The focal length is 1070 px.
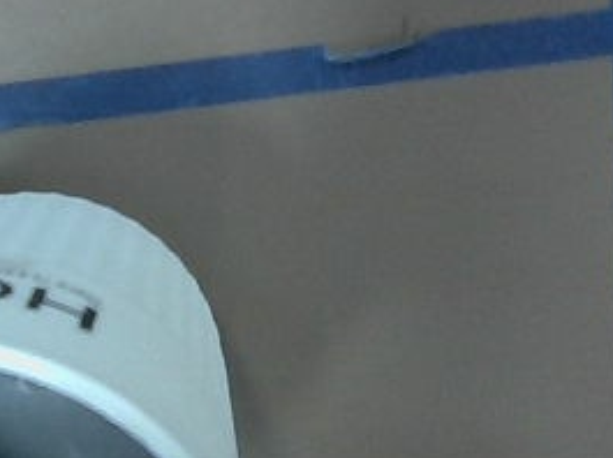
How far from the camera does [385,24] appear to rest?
0.225 m

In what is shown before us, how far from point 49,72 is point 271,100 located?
47 mm

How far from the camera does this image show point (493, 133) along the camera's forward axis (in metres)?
0.233

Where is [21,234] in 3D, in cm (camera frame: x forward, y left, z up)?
(18.8, 5.1, -0.1)

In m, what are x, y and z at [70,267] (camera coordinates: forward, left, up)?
(0.175, 0.039, -0.006)

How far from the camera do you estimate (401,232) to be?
0.236 meters

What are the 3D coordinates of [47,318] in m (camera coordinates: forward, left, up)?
(0.149, 0.036, -0.013)

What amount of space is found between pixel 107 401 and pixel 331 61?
11.1 cm

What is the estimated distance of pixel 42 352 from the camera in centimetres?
13.7

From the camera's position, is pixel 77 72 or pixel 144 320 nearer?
pixel 144 320

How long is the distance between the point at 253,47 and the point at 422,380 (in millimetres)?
83

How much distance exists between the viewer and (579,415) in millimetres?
251

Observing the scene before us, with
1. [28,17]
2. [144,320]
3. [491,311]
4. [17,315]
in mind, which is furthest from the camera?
[491,311]

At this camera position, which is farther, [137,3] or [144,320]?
[137,3]

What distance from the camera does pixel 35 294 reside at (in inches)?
6.13

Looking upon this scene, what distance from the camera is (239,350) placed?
23.8 centimetres

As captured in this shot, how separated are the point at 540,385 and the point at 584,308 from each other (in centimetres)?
1.9

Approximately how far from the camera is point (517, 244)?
0.786ft

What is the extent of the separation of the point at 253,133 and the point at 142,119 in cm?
2.4

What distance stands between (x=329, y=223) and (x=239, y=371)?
0.127 ft

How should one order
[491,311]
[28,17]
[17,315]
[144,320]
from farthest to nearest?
1. [491,311]
2. [28,17]
3. [144,320]
4. [17,315]

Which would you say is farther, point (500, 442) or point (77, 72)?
point (500, 442)

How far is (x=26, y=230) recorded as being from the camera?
0.192 m
